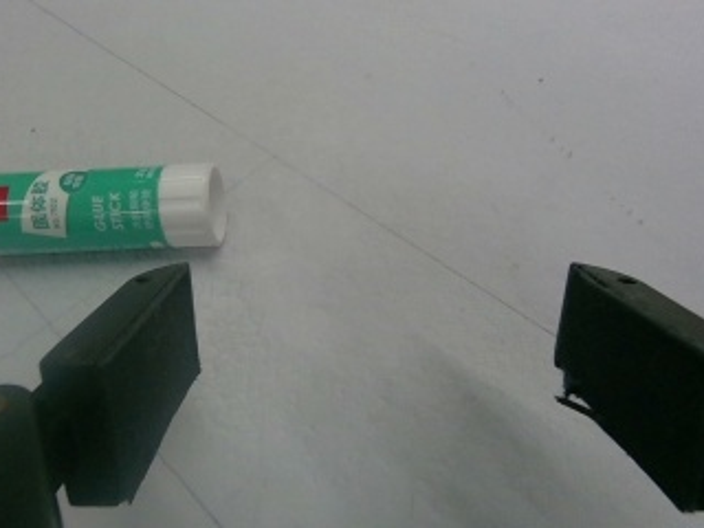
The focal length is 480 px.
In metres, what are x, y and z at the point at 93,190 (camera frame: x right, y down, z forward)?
(-0.073, -0.021, 0.132)

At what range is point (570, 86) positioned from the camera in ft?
0.667

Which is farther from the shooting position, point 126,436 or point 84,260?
point 84,260

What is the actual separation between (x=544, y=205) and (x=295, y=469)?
117 mm

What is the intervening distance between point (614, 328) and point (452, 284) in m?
0.068

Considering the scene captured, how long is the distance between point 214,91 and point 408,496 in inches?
6.65

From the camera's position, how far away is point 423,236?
15.7 centimetres

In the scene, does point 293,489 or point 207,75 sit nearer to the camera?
point 293,489

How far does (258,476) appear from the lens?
4.54 inches

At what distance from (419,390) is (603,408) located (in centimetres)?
5.1

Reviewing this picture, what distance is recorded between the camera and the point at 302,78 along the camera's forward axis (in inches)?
8.00

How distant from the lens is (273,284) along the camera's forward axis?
5.72 inches

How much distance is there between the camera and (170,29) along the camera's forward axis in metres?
0.226

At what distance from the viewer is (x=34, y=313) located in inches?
5.40

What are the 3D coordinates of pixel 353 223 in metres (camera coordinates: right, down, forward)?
(0.000, -0.014, 0.159)

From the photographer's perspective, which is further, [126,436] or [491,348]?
[491,348]

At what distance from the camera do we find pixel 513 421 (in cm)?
12.4

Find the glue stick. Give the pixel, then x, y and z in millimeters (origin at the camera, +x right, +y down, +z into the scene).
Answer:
(49, 207), at (-85, -16, 130)
